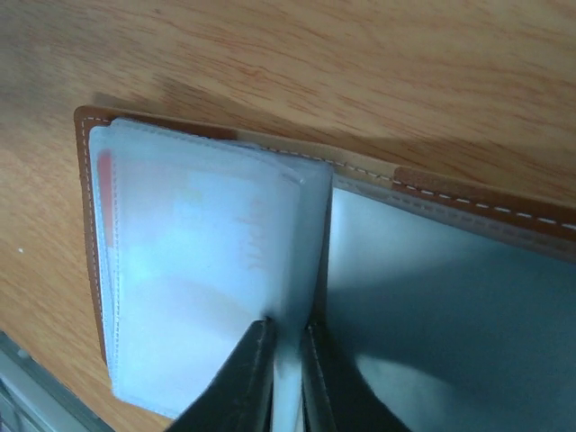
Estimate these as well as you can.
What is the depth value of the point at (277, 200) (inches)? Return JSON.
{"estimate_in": 3.1}
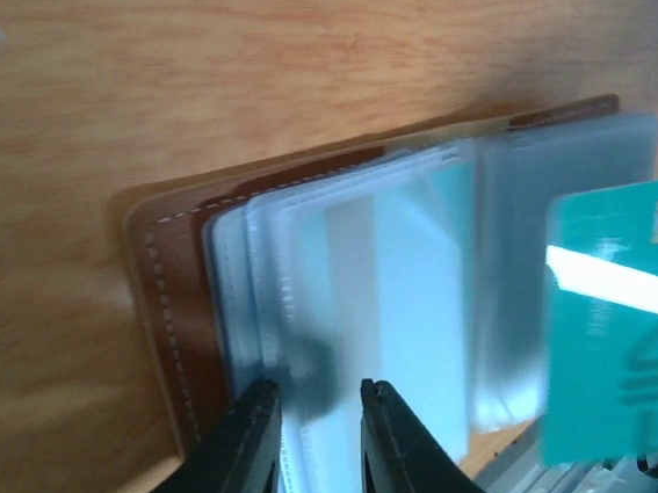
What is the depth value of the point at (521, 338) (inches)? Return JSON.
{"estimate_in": 5.1}
